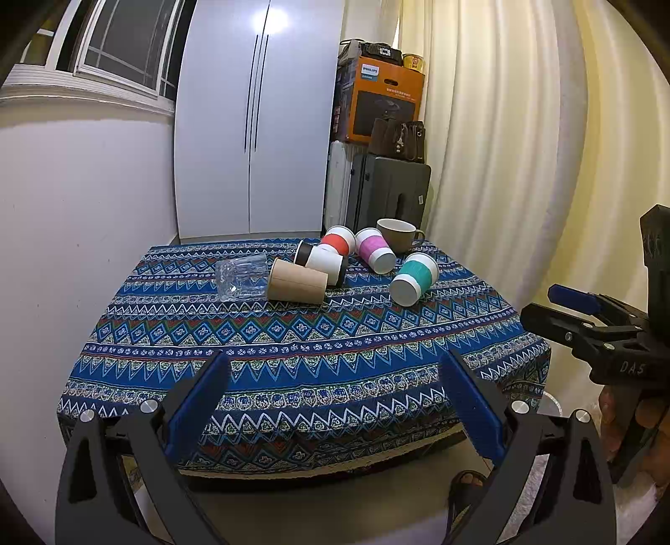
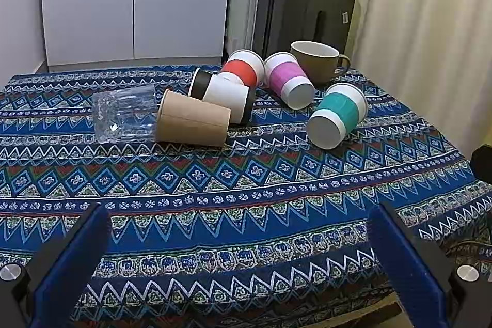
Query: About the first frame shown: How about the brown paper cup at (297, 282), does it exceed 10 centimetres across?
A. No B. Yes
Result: A. No
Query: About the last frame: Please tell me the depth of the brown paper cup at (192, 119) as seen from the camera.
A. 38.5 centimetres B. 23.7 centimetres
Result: A. 38.5 centimetres
